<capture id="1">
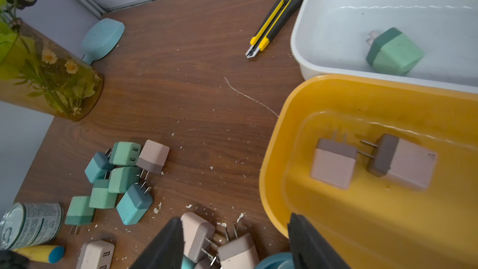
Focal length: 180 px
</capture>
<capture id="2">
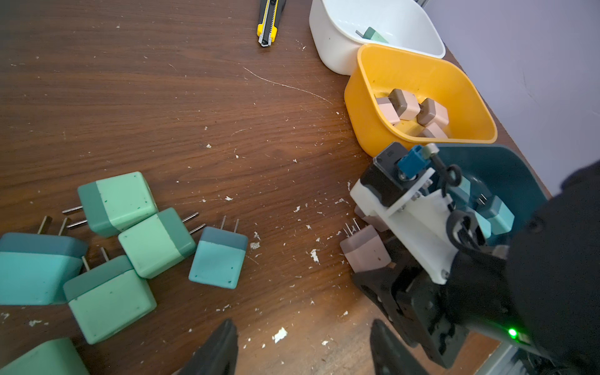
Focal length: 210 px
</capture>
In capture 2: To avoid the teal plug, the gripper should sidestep right.
